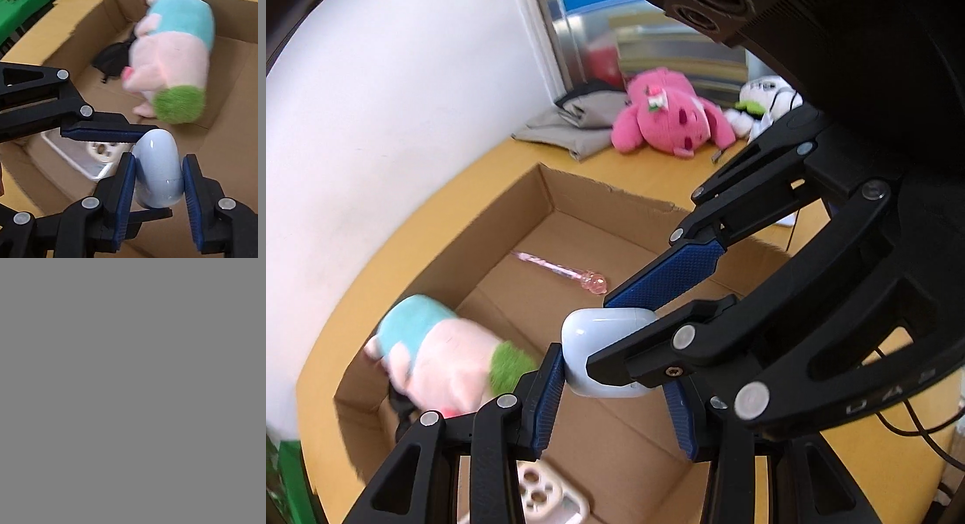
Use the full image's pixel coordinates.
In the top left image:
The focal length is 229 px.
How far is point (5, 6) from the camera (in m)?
1.093
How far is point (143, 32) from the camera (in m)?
0.291
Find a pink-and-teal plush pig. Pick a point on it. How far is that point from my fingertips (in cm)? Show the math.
Where the fingertips would meet: at (159, 161), depth ≈ 12.9 cm
Pink-and-teal plush pig: at (175, 65), depth ≈ 24.6 cm
Ahead = object depth - fingertip depth = 24.6 - 12.9 = 11.7 cm
Right of the fingertips ≈ 1.9 cm
Down from the fingertips ≈ -7.2 cm
Straight-line distance = √(ahead² + right² + down²) = √(11.7² + 1.9² + (-7.2)²) = 13.9 cm
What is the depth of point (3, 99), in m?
0.111
